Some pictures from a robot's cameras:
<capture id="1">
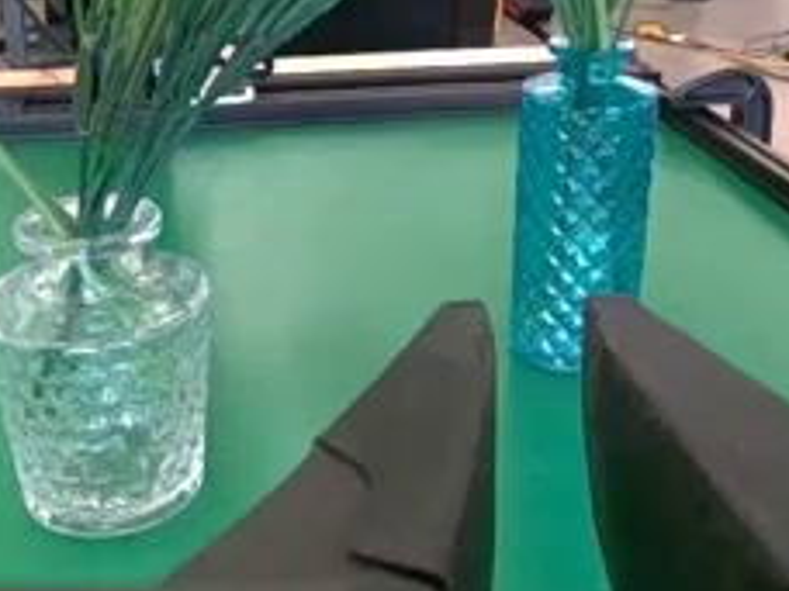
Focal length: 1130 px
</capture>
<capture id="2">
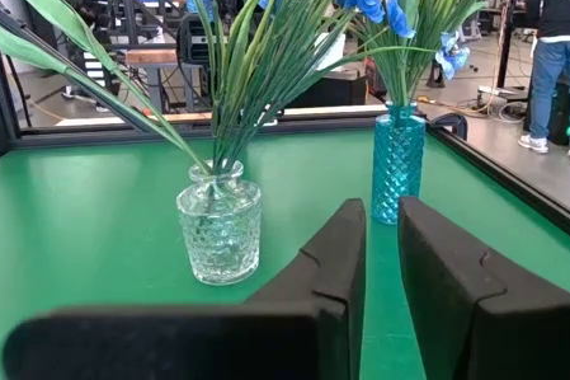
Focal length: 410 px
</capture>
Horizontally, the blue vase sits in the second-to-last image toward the right.
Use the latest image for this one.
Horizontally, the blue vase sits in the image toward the right.
